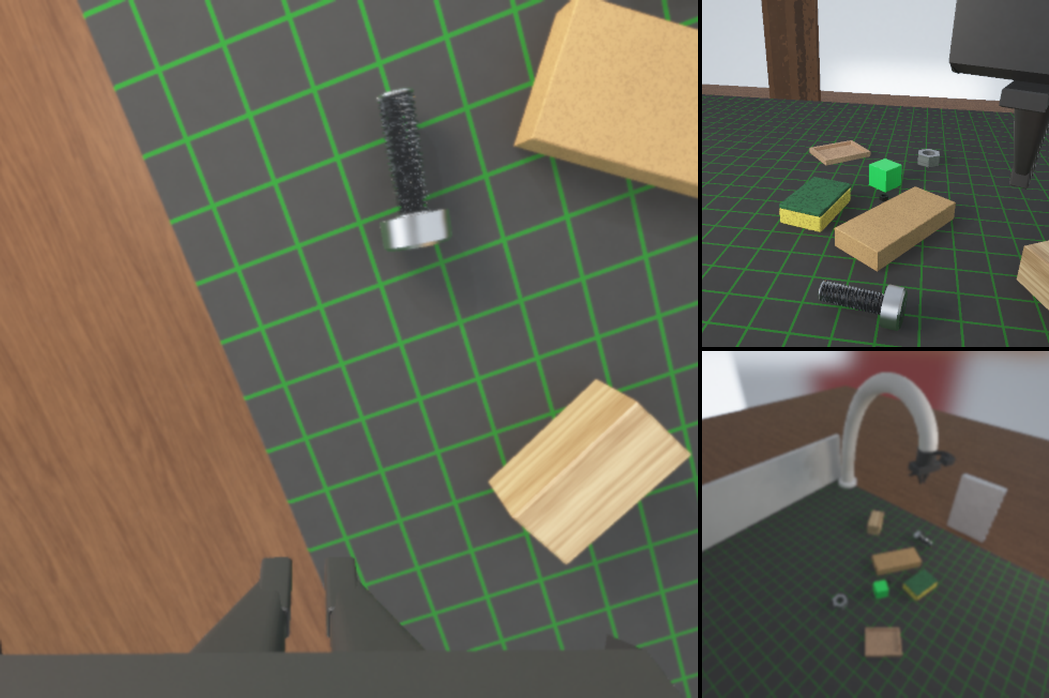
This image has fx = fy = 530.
how far between the bolt at <406, 177> and the block at <587, 469>
(Unit: inches) Round it.
8 inches
From where this photo was taken, how far away is the bolt at <406, 177> (inches)? Round it.
11 inches
The box at <662, 106> to pixel <428, 238>, how far (inches)? Round it.
5 inches
between pixel <171, 457> and the block at <587, 469> which is further from camera
pixel <171, 457>
